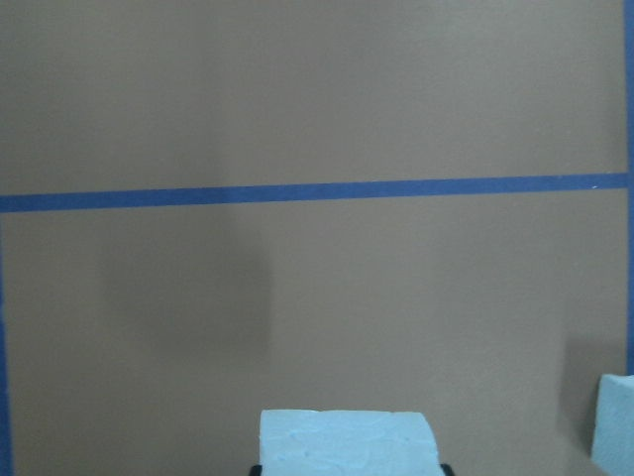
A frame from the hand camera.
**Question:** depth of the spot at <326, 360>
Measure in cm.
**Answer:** 28.5cm.

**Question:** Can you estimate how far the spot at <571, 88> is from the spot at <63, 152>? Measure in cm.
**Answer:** 31.1cm.

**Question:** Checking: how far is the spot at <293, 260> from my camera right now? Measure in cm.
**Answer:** 28.0cm.

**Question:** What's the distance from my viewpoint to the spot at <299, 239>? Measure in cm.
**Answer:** 28.0cm.

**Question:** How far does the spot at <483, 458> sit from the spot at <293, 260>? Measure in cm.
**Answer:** 17.7cm.

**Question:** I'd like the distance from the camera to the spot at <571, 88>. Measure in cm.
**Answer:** 28.8cm.

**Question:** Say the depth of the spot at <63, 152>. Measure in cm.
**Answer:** 26.9cm.

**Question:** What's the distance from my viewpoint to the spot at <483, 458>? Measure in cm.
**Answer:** 29.5cm.

